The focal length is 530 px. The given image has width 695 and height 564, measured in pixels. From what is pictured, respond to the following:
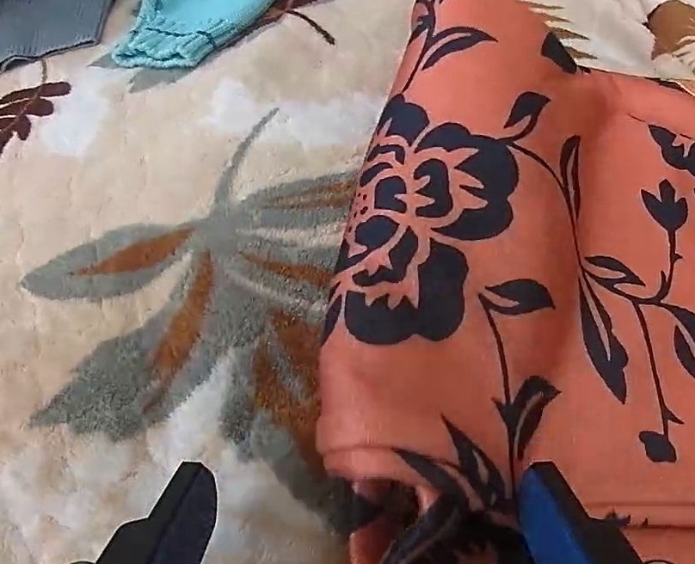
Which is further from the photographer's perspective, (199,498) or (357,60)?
(357,60)

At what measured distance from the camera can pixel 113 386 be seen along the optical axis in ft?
0.510

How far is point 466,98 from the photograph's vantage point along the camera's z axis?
0.464 feet

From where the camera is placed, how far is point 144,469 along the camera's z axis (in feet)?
0.454

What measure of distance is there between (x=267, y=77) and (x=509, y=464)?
19.6 cm

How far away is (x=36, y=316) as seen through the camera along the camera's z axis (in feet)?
0.570

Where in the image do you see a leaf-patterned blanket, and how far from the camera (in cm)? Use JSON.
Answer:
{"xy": [18, 276], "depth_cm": 18.6}

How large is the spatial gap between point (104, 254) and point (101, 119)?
0.296 feet

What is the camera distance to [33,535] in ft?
0.421

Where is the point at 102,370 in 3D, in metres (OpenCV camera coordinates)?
(-0.081, 0.028, 0.159)

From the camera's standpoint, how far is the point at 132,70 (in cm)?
25.3

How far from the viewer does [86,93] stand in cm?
24.9

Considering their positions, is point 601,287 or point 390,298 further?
point 601,287

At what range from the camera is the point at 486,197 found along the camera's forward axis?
0.429 feet

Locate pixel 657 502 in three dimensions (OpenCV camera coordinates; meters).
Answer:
(0.079, 0.054, 0.108)

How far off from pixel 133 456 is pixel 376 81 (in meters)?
0.182

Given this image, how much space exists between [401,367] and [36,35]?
32.7 centimetres

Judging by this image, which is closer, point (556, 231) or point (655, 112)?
point (556, 231)
